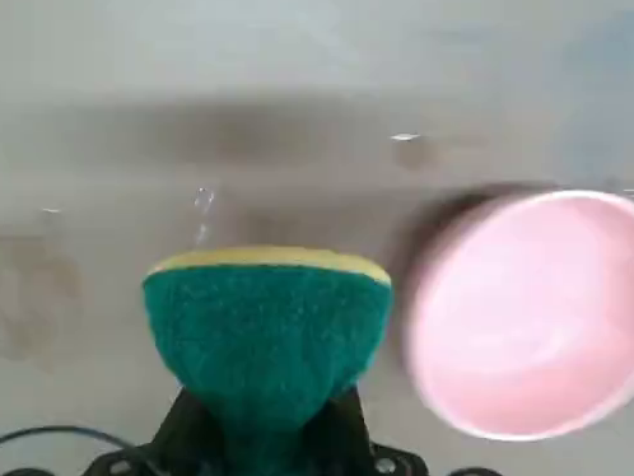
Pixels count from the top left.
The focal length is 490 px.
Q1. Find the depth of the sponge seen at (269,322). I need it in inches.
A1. Approximately 4.7 in.

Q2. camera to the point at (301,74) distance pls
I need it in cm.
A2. Approximately 24.0 cm.

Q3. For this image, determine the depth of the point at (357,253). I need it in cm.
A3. Approximately 27.3 cm.

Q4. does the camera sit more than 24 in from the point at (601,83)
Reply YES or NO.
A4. NO.

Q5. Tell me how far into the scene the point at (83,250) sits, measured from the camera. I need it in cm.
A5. Approximately 25.6 cm.

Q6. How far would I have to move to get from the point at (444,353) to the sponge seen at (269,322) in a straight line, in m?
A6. Approximately 0.166 m.

